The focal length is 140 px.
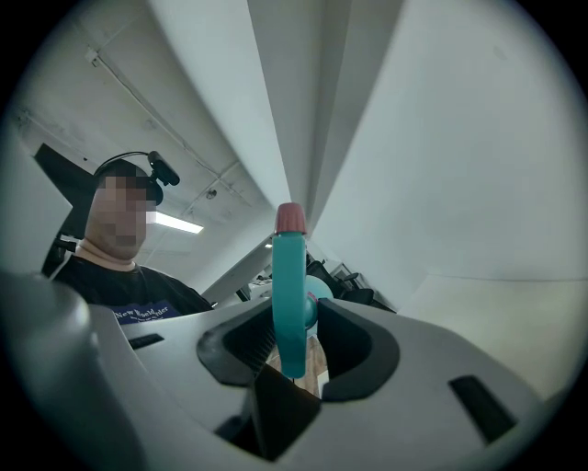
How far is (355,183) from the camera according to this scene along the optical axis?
0.516m

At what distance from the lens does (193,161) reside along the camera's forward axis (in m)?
1.780

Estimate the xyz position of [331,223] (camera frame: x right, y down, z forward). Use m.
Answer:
(0.275, -0.072, 1.114)

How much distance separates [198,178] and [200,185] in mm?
194

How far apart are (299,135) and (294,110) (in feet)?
0.369

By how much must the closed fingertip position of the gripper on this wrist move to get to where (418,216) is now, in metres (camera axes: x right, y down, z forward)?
(0.374, -0.099, 0.234)

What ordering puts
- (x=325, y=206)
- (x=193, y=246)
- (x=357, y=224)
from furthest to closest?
1. (x=193, y=246)
2. (x=325, y=206)
3. (x=357, y=224)

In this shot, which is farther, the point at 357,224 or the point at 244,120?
the point at 357,224

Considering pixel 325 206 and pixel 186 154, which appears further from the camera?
pixel 186 154

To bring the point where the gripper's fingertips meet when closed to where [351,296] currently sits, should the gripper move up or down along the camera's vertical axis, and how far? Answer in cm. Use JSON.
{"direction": "down", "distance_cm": 67.4}

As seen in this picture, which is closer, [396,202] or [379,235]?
[396,202]

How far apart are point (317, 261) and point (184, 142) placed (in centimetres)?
227.4

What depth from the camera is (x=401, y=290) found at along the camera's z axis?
30.01 inches

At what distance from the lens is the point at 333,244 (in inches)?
61.27

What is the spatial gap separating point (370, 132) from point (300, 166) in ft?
1.226

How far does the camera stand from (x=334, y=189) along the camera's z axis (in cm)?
68.7

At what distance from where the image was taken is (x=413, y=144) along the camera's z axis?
0.721 ft

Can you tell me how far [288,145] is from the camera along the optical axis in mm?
437

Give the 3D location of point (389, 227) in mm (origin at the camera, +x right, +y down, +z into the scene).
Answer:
(377, -17, 511)

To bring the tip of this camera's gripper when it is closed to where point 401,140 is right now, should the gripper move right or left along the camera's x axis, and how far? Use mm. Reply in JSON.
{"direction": "right", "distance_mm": 246}

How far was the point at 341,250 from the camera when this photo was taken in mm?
1445

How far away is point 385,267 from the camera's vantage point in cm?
77.2

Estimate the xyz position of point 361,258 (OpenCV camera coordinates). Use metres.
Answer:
(0.514, 0.211, 1.047)

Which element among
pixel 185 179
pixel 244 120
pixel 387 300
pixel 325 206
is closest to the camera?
pixel 244 120

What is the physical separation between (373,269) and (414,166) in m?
0.896

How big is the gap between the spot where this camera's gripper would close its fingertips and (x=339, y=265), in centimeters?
180.2

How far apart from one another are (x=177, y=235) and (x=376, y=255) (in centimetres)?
404.2
